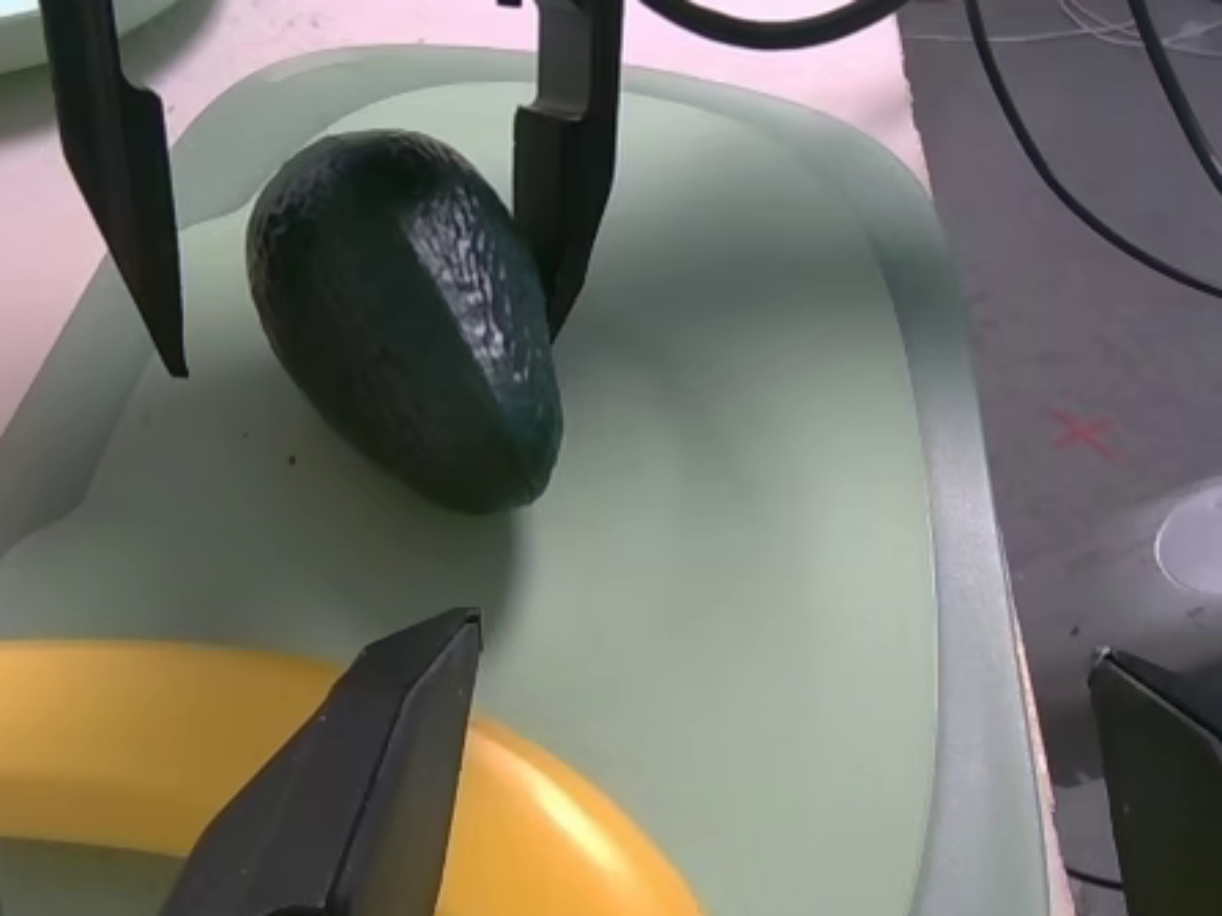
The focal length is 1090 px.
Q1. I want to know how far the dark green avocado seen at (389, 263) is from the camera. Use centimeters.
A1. I'd say 20.2 centimeters.

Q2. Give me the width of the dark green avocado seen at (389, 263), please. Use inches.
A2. 2.1 inches or so.

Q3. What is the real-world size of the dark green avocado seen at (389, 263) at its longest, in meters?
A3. About 0.081 meters, I think.

